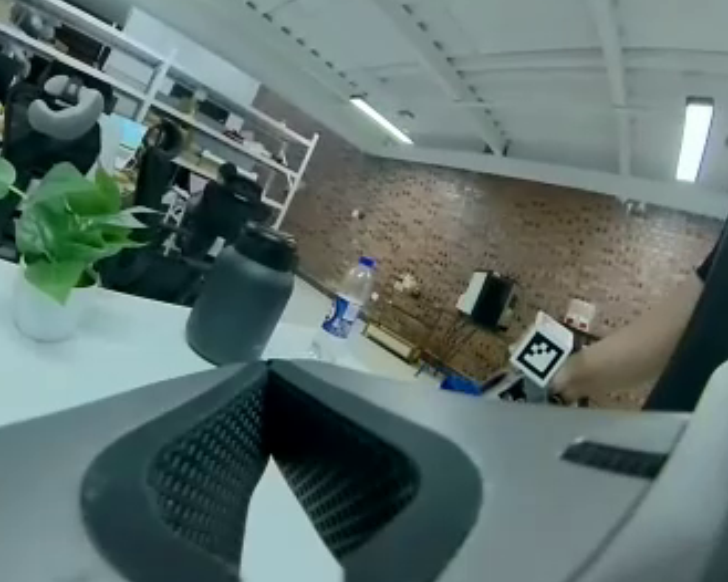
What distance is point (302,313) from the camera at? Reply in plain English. Roughly 12ft.
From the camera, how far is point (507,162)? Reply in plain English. Around 13ft.
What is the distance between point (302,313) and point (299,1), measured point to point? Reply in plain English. Approximately 10ft.
